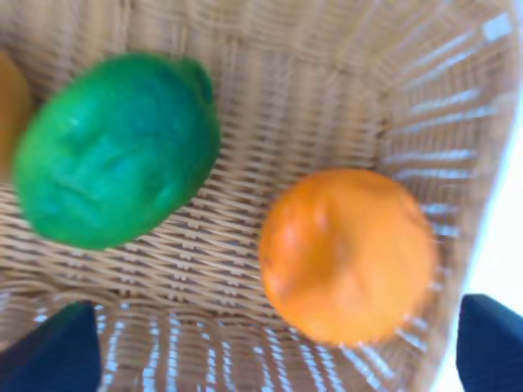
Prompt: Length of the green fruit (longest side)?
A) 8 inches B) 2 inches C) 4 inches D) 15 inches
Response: C)

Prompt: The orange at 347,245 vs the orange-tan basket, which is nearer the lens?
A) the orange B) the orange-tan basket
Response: A)

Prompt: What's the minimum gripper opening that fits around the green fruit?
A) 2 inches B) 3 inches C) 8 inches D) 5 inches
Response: A)

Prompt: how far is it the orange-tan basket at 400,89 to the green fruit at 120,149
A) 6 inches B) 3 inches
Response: A)

